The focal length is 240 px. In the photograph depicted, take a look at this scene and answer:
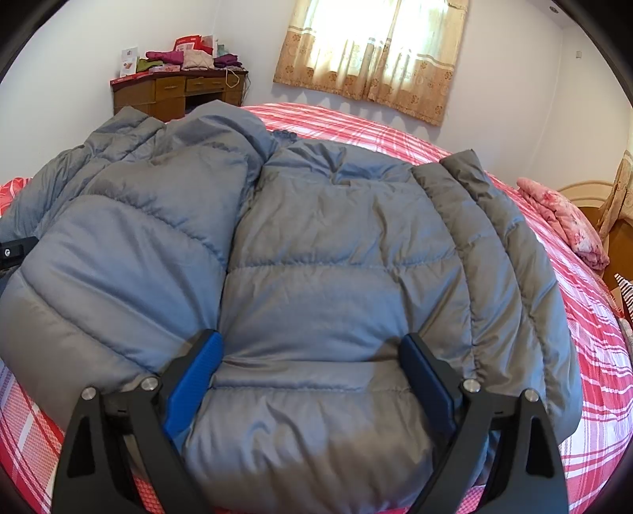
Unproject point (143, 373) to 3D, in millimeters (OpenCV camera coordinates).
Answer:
(-64, 40, 72)

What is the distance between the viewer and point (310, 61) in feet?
4.89

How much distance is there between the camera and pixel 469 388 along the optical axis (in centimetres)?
6.0

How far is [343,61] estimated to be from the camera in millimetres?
1419

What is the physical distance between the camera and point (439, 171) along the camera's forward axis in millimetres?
186

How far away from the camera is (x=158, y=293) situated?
8.5 centimetres

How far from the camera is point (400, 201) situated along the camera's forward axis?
0.488ft

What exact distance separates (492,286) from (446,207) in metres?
0.07

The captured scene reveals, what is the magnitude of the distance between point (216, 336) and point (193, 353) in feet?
0.05

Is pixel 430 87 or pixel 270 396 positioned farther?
pixel 430 87

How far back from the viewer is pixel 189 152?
0.413ft

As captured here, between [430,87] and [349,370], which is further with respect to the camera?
[430,87]

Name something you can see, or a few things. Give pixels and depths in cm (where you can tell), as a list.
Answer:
- large grey puffer jacket (336, 253): 11.5 cm
- wooden desk (178, 95): 118.0 cm
- red plaid bed (586, 356)
- curtained window (380, 51)
- wooden headboard (586, 194)
- pink floral pillow (566, 222)

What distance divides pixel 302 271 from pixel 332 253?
0.057 ft

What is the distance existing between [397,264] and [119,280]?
12.6cm

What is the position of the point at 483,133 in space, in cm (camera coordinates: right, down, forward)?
(146.9, -113.5, 139.4)

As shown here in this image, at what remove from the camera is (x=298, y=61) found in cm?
150.8

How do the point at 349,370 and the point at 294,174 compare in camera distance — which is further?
the point at 294,174
